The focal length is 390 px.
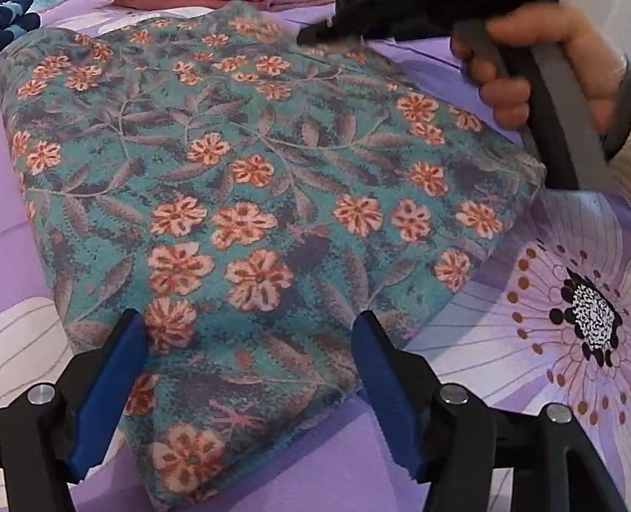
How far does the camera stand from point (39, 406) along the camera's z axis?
61 mm

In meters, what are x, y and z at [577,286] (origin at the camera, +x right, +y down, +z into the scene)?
(0.133, 0.018, 0.161)

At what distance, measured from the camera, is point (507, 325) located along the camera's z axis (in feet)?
0.483

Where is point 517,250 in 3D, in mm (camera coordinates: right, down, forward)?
(100, -1, 171)

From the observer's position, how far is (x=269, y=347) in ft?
0.367

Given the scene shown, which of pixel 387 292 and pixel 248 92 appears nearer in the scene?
pixel 387 292

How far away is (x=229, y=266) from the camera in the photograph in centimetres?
11.8

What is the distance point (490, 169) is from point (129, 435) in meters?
0.180

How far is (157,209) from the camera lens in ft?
0.416

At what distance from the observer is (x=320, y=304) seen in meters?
0.122

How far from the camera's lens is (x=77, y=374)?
74mm

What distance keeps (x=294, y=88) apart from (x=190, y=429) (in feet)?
0.550

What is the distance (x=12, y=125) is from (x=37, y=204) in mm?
69

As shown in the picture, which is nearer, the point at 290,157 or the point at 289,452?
the point at 289,452

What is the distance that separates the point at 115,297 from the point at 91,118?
0.104 meters

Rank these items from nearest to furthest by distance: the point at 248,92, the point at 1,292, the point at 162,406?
the point at 162,406, the point at 1,292, the point at 248,92

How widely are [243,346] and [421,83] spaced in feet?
0.712

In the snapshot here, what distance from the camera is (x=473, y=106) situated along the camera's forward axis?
0.237 m

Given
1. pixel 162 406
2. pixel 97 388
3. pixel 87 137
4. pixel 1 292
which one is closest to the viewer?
pixel 97 388

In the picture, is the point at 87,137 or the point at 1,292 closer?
the point at 1,292

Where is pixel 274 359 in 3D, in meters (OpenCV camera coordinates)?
(-0.011, 0.030, 0.110)

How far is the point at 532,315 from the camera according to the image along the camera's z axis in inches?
5.95

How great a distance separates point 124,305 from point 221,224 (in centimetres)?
4.3
